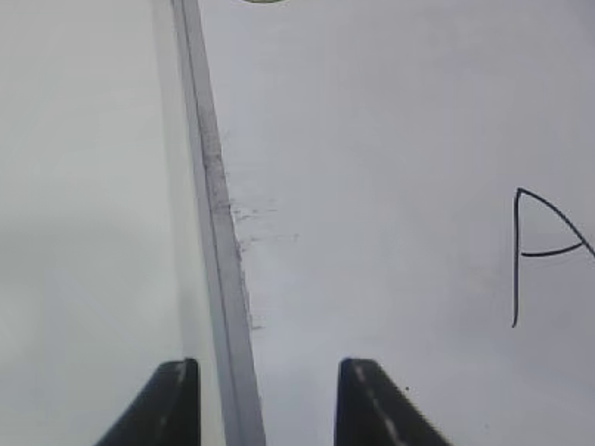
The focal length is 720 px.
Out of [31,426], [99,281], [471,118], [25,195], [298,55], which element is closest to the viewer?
[31,426]

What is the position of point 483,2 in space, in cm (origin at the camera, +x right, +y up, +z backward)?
(12.8, 15.3, -51.3)

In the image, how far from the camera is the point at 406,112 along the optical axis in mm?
443

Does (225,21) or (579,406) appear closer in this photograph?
(579,406)

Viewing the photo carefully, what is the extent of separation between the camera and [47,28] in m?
0.498

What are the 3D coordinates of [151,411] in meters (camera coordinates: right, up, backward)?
(-0.019, -0.025, -0.096)

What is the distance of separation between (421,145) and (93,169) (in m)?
0.191

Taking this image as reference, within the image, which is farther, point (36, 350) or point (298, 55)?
point (298, 55)

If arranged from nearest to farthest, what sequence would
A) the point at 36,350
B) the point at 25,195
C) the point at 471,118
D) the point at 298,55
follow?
the point at 36,350 → the point at 25,195 → the point at 471,118 → the point at 298,55

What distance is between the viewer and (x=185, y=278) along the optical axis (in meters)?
0.371

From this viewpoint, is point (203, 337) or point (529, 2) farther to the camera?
point (529, 2)

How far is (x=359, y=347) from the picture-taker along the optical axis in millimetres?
343

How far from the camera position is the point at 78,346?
345mm

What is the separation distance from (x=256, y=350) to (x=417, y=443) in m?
0.255

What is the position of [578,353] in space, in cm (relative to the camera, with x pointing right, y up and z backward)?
(12.8, -6.0, -34.5)

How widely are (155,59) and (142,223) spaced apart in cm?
13.9

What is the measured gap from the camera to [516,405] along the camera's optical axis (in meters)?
0.328

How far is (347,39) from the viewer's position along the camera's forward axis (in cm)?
48.5

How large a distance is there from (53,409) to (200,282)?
9.2 centimetres

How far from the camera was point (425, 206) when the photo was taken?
39.7 centimetres

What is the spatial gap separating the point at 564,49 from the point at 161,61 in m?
0.261

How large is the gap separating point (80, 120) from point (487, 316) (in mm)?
264

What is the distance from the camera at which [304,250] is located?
1.240 ft
